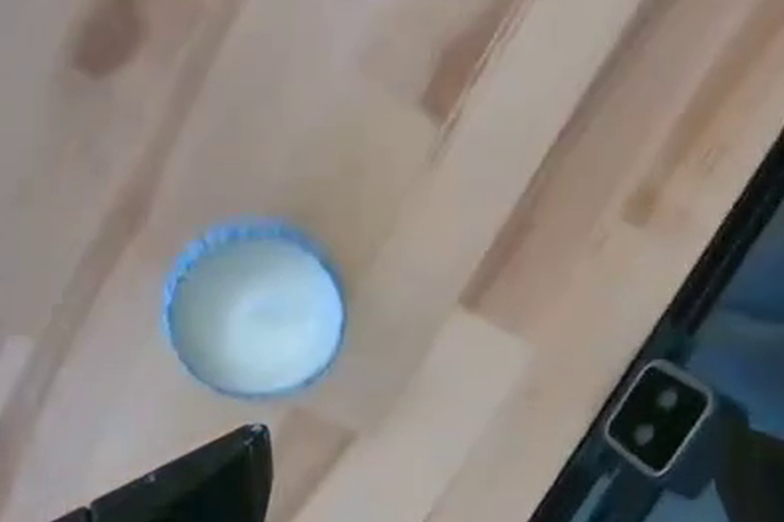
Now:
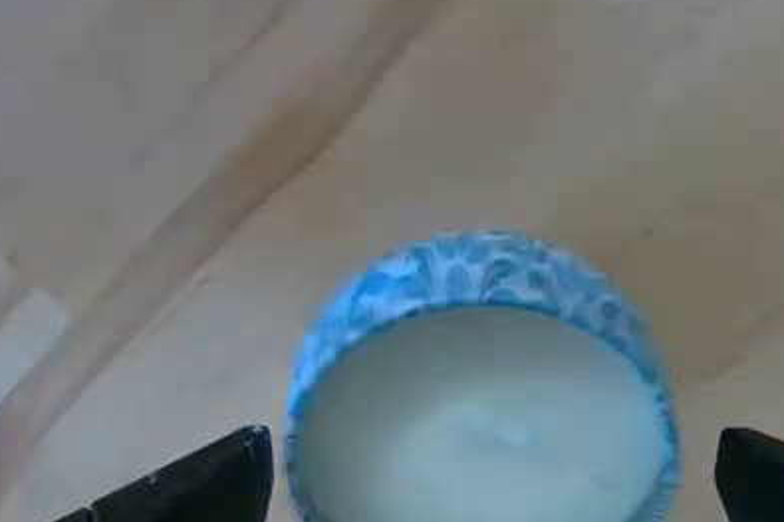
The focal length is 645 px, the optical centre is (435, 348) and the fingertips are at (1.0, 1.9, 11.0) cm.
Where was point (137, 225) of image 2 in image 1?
[57, 282]
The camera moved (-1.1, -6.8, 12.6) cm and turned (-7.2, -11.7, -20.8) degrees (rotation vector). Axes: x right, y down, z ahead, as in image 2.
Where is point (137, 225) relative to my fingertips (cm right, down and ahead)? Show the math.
Same point in image 1: (57, 282)
Lens distortion: small
Corrected for the turn = (57, 282) rotated by (7.2, 11.7, 20.8) degrees = (264, 108)
Parallax in x = 264 - 137 = 127 px
Pixels from centre = 264 - 435 = -171 px
Depth = (focal length * move right - pixels from centre * move ahead) / parallax = (645 * (-1.1) - (-171) * 12.6) / 127 = (-709.5 - (-2154.6)) / 127 = 1445.1 / 127 = 11.4 cm
Right of the camera = (x - centre x) * depth / focal length = (137 - 435) * 11.4 / 645 = -5.3 cm
Down from the camera = (y - centre y) * depth / focal length = (225 - 348) * 11.4 / 645 = -2.2 cm
Offset = (right, down, depth) - fingertips = (-5.3, -2.2, 11.4) - (1.0, 1.9, 11.0) = (-6.3, -4.1, 0.4) cm
Between the fingers? no
